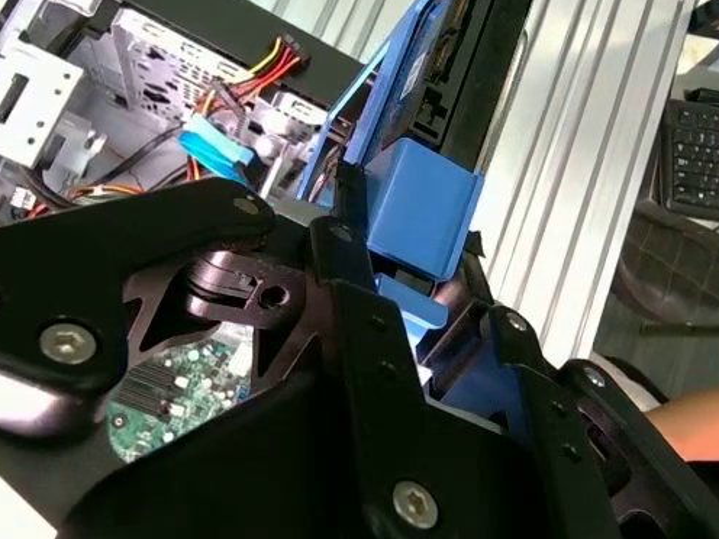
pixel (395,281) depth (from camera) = 13 centimetres
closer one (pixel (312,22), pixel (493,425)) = pixel (493,425)
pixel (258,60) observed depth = 33 centimetres
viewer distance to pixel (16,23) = 30 centimetres
